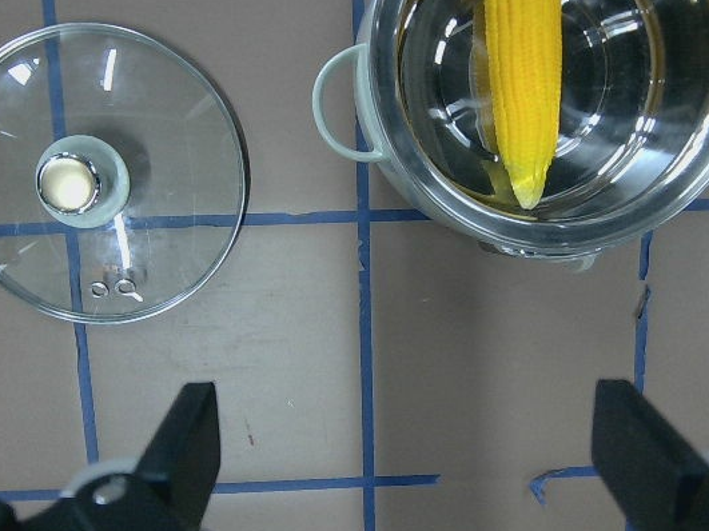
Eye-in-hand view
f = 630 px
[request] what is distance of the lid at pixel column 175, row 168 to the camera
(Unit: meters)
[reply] Approx. 0.503 m
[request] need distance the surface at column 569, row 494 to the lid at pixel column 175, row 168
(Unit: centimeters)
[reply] Approx. 44.7 cm
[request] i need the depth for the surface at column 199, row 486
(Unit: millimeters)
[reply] Approx. 130 mm
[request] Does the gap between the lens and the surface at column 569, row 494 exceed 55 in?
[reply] No
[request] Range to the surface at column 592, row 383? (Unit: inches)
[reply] Approx. 21.6 in
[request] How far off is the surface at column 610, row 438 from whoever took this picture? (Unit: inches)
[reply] Approx. 5.3 in
